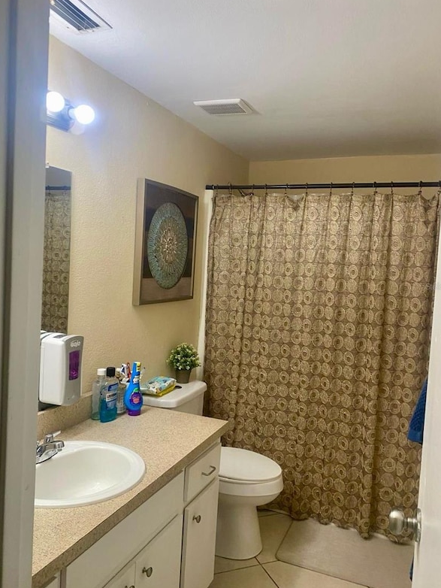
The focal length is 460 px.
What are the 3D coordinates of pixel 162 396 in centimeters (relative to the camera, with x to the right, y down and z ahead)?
(-28, 50, 225)

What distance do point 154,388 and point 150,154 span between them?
1153 mm

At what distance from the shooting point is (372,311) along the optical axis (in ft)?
8.33

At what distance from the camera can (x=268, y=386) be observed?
109 inches

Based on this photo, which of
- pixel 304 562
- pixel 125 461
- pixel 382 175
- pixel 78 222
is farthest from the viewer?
pixel 382 175

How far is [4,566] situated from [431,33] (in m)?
1.80

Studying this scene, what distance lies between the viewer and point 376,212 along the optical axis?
253cm

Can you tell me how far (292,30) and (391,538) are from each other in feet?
8.39

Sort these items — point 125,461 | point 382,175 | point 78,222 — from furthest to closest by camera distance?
point 382,175 → point 78,222 → point 125,461

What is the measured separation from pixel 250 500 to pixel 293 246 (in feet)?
4.53

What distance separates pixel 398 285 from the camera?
2506 mm

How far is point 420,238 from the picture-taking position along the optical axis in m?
2.46

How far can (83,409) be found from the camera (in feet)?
6.27

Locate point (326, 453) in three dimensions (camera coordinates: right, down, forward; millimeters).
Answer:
(612, 918, 2683)

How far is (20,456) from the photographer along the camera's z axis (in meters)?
0.58

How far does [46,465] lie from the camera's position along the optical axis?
1.49m

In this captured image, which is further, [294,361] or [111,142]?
[294,361]

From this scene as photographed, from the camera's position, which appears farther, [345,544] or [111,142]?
[345,544]

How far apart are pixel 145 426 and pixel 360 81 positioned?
5.48 ft

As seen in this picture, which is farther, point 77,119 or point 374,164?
point 374,164

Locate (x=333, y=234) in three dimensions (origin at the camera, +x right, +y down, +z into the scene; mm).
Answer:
(640, -340, 2616)

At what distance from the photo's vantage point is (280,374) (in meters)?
2.75

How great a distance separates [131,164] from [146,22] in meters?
0.71
